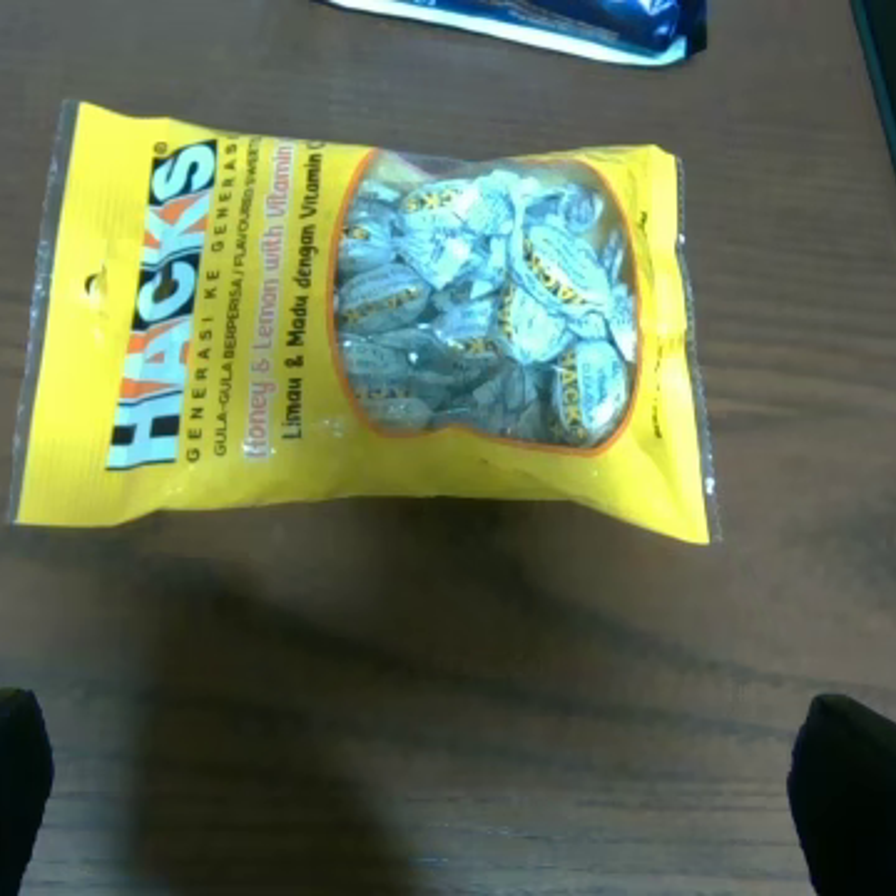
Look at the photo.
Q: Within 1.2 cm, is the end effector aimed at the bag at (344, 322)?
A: no
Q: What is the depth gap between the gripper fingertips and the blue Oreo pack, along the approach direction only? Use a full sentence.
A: The forward distance from the fingertips along the gripper's pointing direction to the blue Oreo pack is 22.2 cm.
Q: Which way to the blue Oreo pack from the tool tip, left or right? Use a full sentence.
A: Relative to my fingers, the blue Oreo pack is on my right.
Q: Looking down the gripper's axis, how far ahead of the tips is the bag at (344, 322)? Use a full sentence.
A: The forward offset of the bag at (344, 322) from the gripper's fingertips along the approach axis is 10.9 cm.
